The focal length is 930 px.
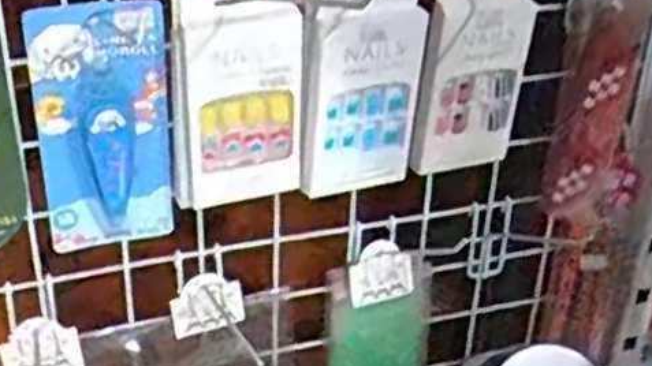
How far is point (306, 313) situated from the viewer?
66.9 cm

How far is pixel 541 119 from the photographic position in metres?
0.640

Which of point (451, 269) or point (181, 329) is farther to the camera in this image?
point (451, 269)

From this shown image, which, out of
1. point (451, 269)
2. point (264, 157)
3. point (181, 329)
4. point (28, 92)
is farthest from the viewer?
point (451, 269)

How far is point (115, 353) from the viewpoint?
647 millimetres

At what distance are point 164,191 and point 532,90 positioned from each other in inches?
9.97

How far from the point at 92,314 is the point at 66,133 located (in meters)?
0.329

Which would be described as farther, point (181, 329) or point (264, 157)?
point (181, 329)

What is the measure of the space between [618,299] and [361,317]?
8.64 inches

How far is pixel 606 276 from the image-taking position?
728 millimetres

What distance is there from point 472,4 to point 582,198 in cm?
18.7

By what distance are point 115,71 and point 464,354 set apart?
385 mm

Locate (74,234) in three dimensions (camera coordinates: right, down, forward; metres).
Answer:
(-0.154, 0.031, 0.564)

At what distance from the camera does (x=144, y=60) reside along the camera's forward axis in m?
0.522

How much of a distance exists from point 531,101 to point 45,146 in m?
0.319

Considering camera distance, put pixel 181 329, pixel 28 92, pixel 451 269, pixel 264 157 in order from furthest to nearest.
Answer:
pixel 451 269 > pixel 181 329 > pixel 264 157 > pixel 28 92

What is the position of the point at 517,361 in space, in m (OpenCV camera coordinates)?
(0.145, 0.135, 0.700)

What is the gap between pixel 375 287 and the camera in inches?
26.11

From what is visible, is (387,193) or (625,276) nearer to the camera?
(387,193)

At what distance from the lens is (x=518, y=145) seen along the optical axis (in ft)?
2.136

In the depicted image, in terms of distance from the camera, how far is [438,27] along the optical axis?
22.50 inches

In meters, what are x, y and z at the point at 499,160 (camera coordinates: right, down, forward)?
(0.122, -0.016, 0.654)

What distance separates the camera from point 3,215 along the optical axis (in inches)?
21.39
